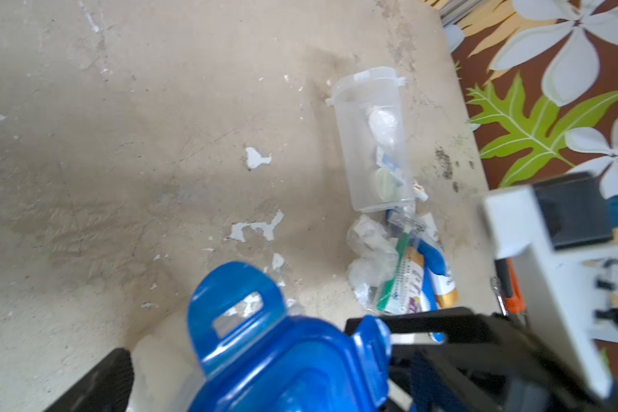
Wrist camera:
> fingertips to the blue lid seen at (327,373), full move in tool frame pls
right 0.020 metres, down 0.021 metres, forward 0.012 metres
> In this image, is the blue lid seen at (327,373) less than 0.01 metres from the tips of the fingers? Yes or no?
no
